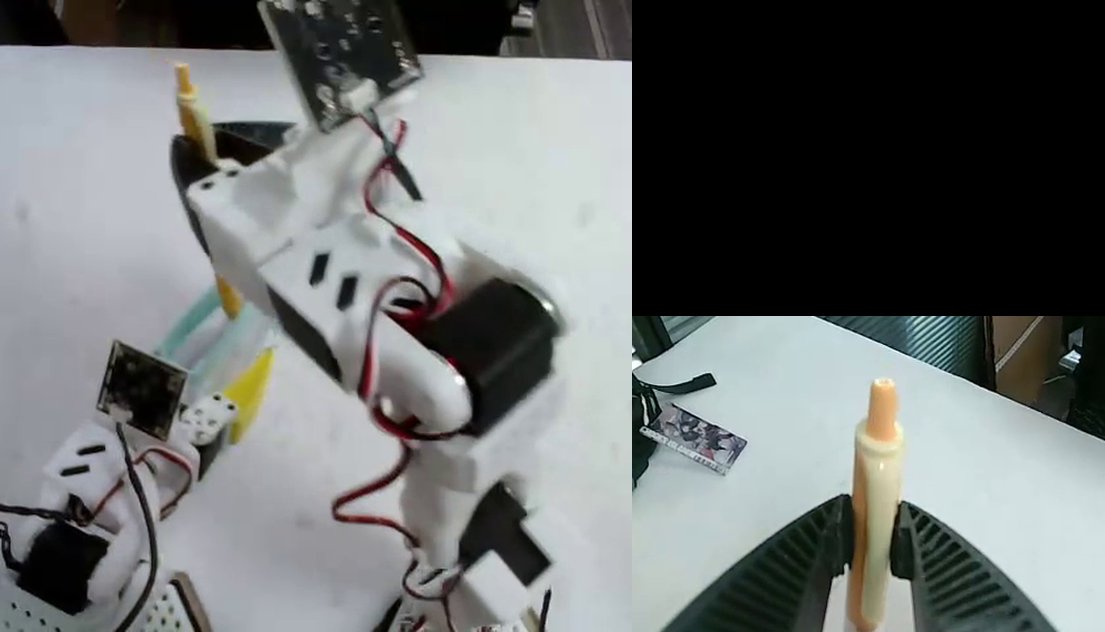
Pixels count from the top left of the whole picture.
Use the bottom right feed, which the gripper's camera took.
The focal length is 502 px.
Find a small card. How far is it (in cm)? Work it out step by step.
Pixel: (694, 435)
Opposite edges: (658, 418), (736, 459)
Size in pixels = √((736 − 658)² + (459 − 418)²) = 88 px
Actual size ≈ 9.1 cm
Distance = focal length × actual size / size in pixels = 502 × 9.1 / 88 = 51.9 cm
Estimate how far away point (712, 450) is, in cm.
53.7
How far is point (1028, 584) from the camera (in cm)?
42.6
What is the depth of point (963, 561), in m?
0.11
